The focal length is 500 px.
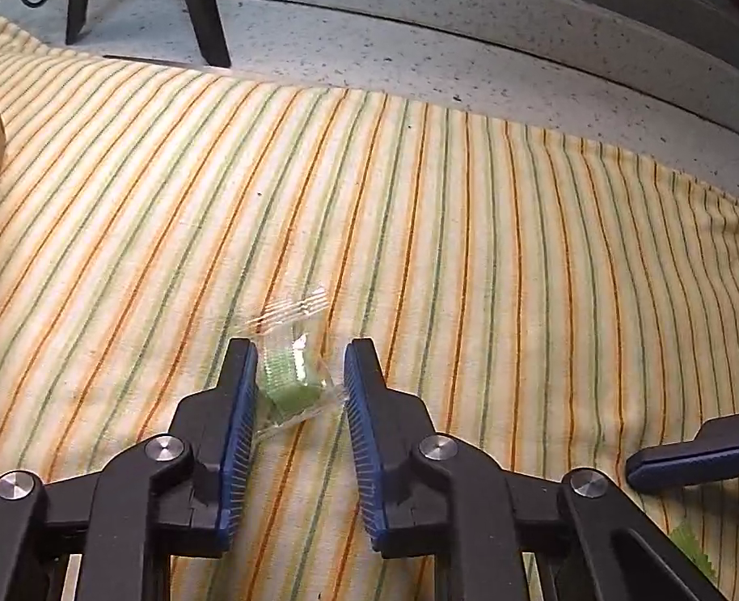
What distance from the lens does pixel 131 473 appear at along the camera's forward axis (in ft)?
0.245

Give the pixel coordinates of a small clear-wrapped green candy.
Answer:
[291, 383]

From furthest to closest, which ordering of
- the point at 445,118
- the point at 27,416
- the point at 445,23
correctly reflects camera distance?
the point at 445,23
the point at 445,118
the point at 27,416

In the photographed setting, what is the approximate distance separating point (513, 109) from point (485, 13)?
0.264 feet

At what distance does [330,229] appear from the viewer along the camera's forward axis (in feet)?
0.512

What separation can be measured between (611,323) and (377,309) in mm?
80

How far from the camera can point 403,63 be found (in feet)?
0.895

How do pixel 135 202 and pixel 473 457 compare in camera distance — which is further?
pixel 135 202

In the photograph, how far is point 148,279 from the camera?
0.442 ft

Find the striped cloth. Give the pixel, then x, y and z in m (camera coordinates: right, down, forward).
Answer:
(471, 220), at (0.036, -0.027, 0.169)

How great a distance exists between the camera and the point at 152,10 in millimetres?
272

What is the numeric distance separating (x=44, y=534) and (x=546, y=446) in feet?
0.396

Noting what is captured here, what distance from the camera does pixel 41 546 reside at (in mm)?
61

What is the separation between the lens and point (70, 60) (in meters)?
0.189

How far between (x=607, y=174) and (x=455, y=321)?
0.369 ft

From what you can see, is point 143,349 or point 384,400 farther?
point 143,349

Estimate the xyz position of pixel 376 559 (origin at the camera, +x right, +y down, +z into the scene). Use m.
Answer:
(0.003, 0.063, 0.109)

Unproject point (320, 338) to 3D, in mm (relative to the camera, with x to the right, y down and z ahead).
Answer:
(-13, 10, 136)

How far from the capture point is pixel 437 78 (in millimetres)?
270
